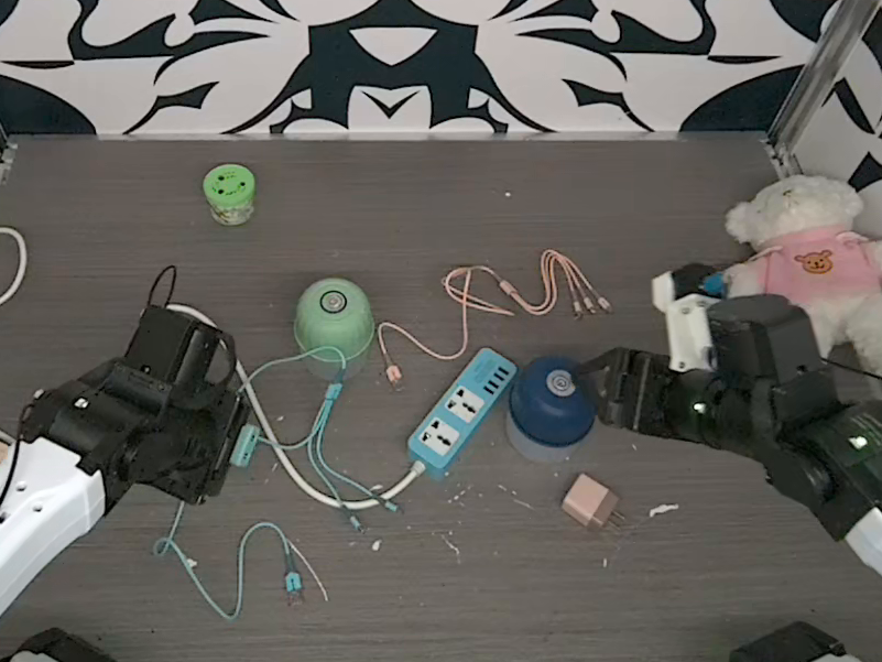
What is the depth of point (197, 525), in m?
0.871
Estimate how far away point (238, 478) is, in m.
0.906
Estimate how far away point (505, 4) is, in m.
1.103
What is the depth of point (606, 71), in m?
1.179
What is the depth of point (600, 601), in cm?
83.3
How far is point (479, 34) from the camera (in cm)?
113.4
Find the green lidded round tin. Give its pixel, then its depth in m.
(230, 191), 1.099 m
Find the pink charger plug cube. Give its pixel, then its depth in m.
(589, 501), 0.865 m
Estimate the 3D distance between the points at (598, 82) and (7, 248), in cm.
84.1
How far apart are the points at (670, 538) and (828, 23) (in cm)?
71.3
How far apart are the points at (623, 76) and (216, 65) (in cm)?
58.0
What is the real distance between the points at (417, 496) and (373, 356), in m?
0.173
